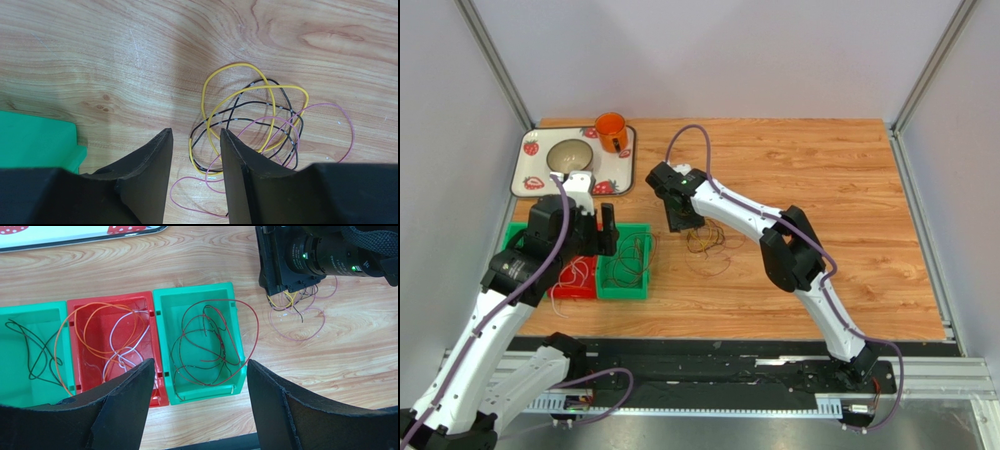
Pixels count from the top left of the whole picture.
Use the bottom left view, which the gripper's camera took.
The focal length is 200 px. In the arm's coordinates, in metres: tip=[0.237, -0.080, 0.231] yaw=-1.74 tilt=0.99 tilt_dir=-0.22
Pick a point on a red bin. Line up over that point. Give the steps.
Red bin: at (109, 299)
Going straight down, the gripper lands at: (191, 363)
Gap right in the image ~ -0.121 m
Gap up in the image ~ 0.090 m
Image right, in the arm's axes = (cos(yaw), sin(yaw)) = (cos(-1.74), sin(-1.74)) = (-0.168, -0.986)
Image up, in the arm's axes = (-sin(yaw), cos(yaw)) = (0.986, -0.168)
Move = gap right * image right + gap up * image up = -0.121 * (-0.168, -0.986) + 0.090 * (0.986, -0.168) = (0.109, 0.104) m
Goal = tip + move = (0.237, -0.080) + (0.109, 0.104) = (0.346, 0.024) m
Length of the move = sqrt(0.109**2 + 0.104**2) = 0.151 m
Lined up before moving (within 0.02 m)? 0.151 >= 0.02, so no
